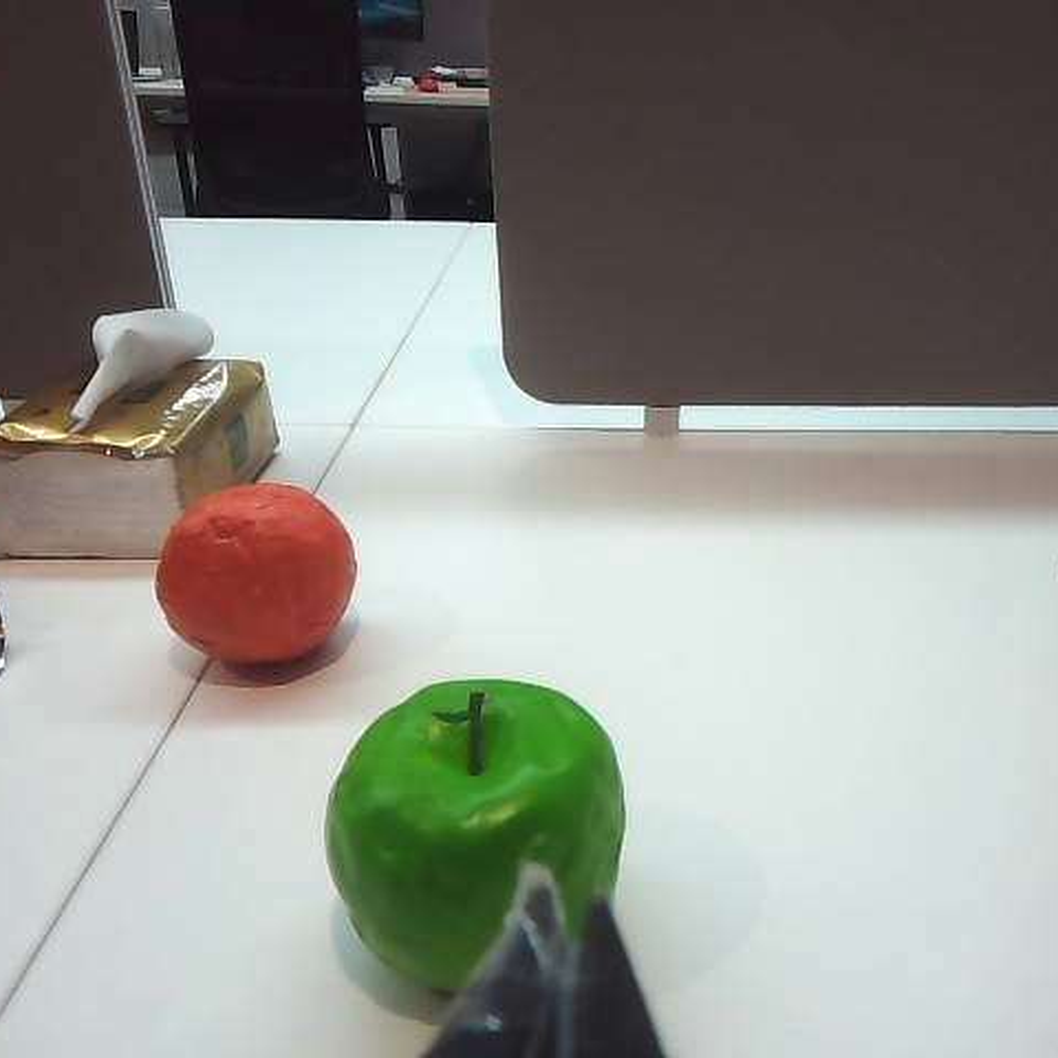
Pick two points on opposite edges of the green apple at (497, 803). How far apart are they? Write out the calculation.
Physical size ~ 7.9 cm
Edges: (342, 899), (609, 736)
Size in the image = sqrt((609 - 342)**2 + (899 - 736)**2) = 313 px
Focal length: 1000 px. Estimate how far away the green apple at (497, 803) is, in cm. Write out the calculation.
Distance = focal length * physical size / size in the image = 1000 * 7.9 / 313 = 25.2 cm
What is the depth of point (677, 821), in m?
0.335
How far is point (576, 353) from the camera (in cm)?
62.3
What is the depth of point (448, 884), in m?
0.242
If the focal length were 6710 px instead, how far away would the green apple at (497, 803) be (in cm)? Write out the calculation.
Distance = focal length * physical size / size in the image = 6710 * 7.9 / 313 = 169.4 cm
